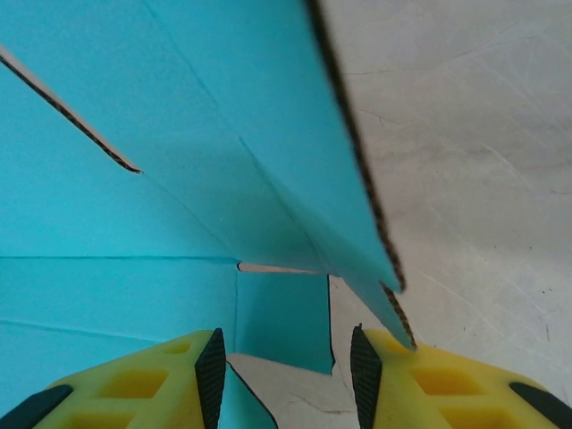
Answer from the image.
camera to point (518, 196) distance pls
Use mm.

144

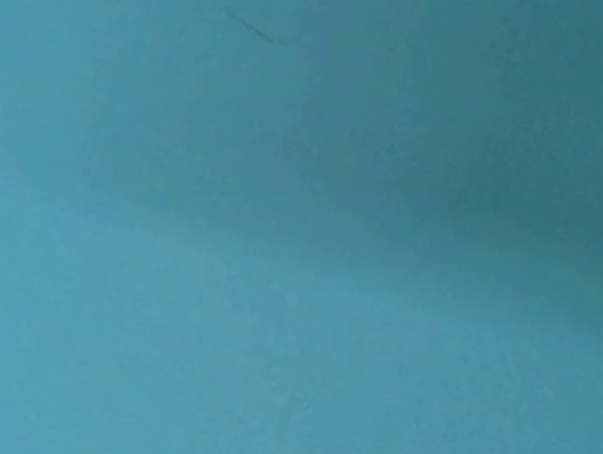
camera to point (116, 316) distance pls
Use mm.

165

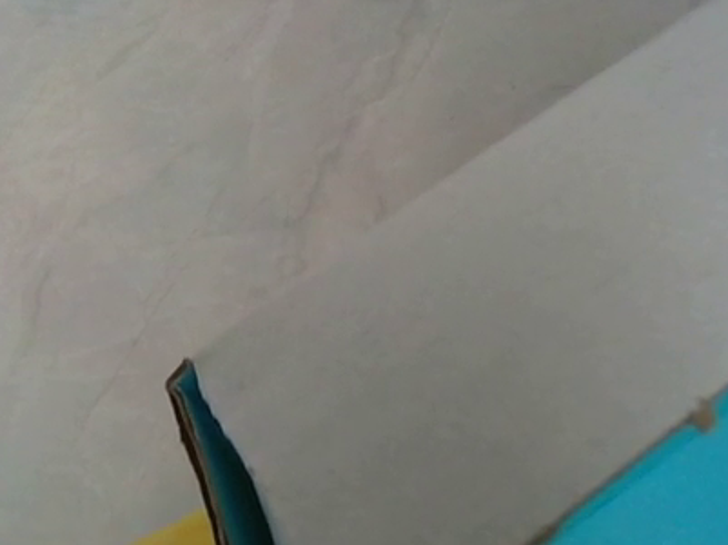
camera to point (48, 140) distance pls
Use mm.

331

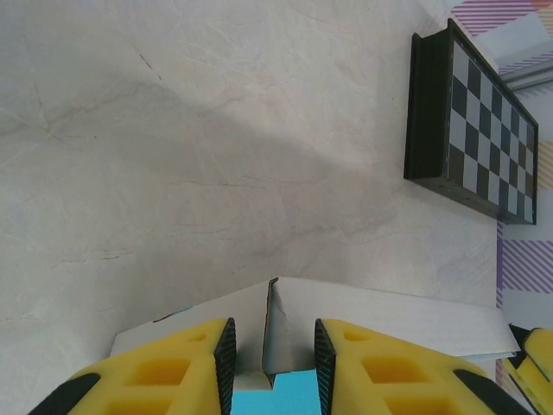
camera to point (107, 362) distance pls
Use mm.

66

